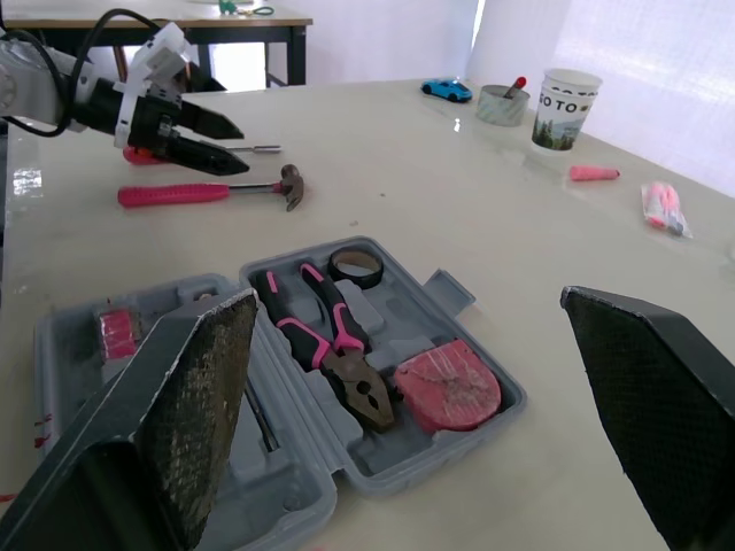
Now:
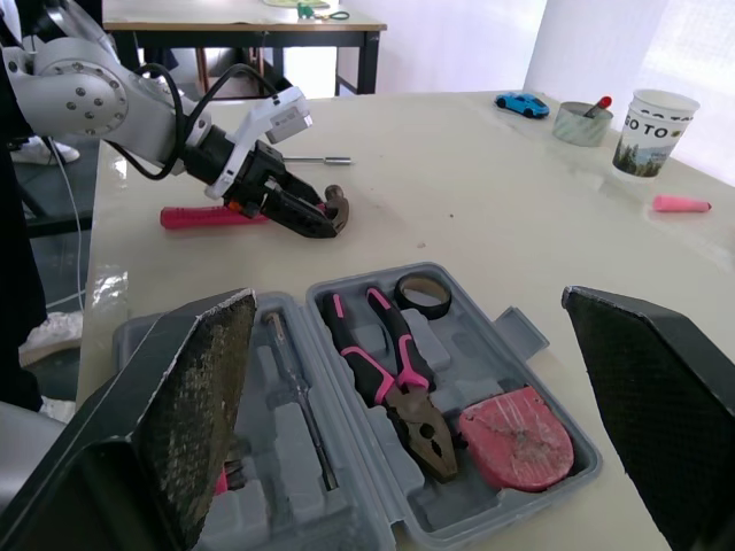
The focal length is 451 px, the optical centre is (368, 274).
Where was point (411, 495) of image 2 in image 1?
[351, 447]
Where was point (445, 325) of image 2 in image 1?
[378, 293]
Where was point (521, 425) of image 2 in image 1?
[452, 373]
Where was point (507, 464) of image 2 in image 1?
[440, 408]
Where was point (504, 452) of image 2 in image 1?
[437, 398]
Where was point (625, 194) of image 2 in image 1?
[544, 167]
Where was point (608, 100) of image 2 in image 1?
[523, 80]
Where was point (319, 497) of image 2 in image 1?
[261, 458]
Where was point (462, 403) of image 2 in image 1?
[396, 360]
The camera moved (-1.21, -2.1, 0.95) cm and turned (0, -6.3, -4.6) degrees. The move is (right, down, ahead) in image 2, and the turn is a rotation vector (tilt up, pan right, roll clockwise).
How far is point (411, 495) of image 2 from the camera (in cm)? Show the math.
Same point in image 1: (351, 447)
Lens distortion: small
Without the rotation = (351, 447) rotated by (0, 6.3, 4.6) degrees = (387, 447)
Shift in y = 447 - 495 = -48 px
Pixels from centre = 447 - 274 = 173 px
Depth = (focal length * move down - pixels from centre * move ahead) / shift = (451 * (-2.1) - 173 * 0.95) / (-48) = (-947.1 - 164.35) / (-48) = -1111.45 / (-48) = 23.2 cm
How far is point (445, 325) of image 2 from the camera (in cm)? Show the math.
Same point in image 1: (378, 293)
Lens distortion: small
Without the rotation = (378, 293) rotated by (0, 6.3, 4.6) degrees = (426, 296)
Shift in y = 296 - 325 = -29 px
Pixels from centre = 296 - 274 = 22 px
Depth = (focal length * move down - pixels from centre * move ahead) / shift = (451 * (-2.1) - 22 * 0.95) / (-29) = (-947.1 - 20.9) / (-29) = -968 / (-29) = 33.4 cm
